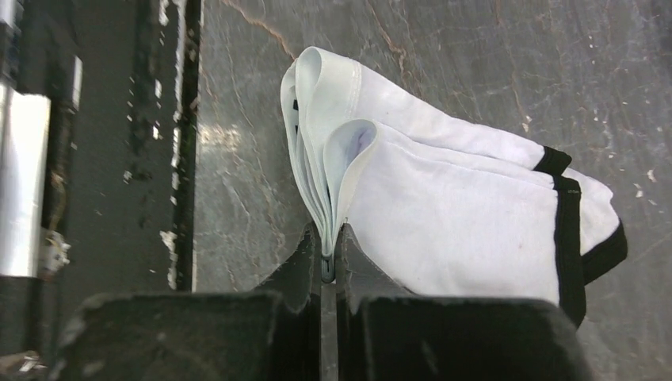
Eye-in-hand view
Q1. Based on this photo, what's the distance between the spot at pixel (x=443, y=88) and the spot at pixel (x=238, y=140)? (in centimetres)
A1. 12.9 centimetres

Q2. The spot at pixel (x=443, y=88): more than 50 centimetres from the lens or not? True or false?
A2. False

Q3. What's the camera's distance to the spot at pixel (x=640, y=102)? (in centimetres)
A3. 28.7 centimetres

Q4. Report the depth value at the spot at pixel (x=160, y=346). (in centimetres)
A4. 3.1 centimetres

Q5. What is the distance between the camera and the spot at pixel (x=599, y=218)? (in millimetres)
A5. 208 millimetres

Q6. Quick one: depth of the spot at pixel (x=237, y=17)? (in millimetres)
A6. 168 millimetres

